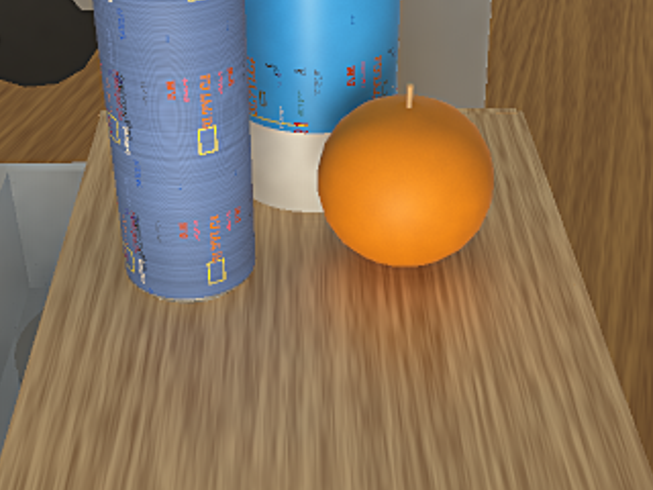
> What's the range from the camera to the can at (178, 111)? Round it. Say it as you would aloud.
Forty centimetres
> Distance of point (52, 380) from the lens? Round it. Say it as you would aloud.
Forty-one centimetres
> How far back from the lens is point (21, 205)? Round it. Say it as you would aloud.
Sixty centimetres
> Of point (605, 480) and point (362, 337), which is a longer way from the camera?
Point (362, 337)
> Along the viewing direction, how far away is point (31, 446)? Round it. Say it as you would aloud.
Thirty-eight centimetres
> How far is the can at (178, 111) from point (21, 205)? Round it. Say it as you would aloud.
Twenty-three centimetres
